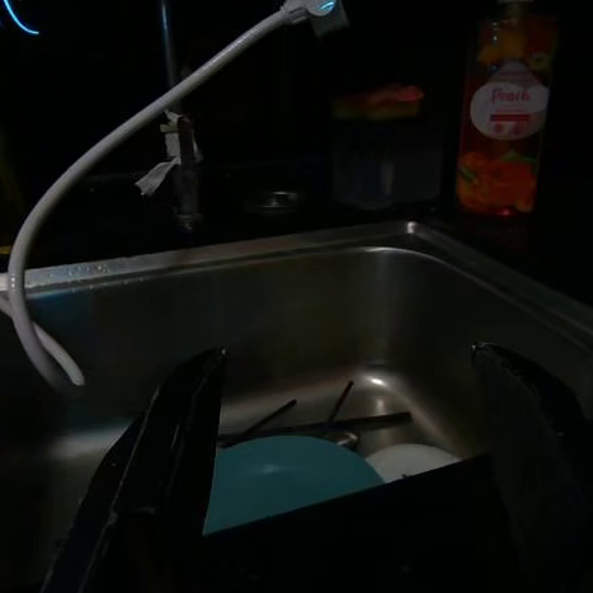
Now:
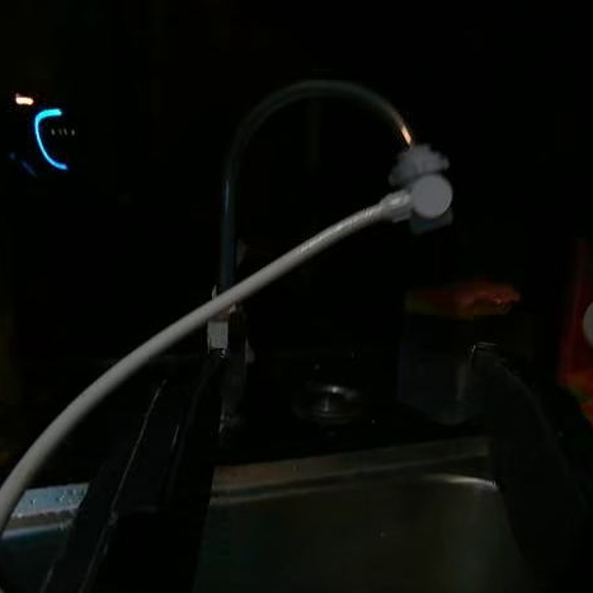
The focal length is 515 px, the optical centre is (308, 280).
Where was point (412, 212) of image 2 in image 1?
[306, 12]
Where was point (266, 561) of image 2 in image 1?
[231, 315]
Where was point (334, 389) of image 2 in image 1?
[280, 193]
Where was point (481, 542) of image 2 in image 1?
[395, 293]
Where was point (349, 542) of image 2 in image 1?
[294, 300]
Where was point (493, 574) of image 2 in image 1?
[403, 314]
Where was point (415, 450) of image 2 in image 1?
[344, 231]
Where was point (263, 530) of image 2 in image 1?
[226, 291]
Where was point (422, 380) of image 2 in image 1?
[349, 176]
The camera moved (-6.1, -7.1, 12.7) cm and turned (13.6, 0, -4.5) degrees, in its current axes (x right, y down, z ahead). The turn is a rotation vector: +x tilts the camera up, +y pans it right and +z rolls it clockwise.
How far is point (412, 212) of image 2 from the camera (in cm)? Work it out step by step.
Match in image 1: (306, 12)
Lens distortion: small
Without the rotation = (306, 12) rotated by (-13.6, 0, 4.5) degrees = (321, 153)
Shift in x = 321 - 412 = -91 px
Pixels from centre = 321 - 308 = 13 px
Depth = (focal length × move right - pixels from centre × move ahead) / shift = (515 × (-6.1) - 13 × 12.7) / (-91) = (-3141.5 - 165.1) / (-91) = -3306.6 / (-91) = 36.3 cm
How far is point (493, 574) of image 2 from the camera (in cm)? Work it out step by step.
Match in image 1: (403, 314)
Lens distortion: too large to triangulate
Depth by eye ≈ 44.4 cm
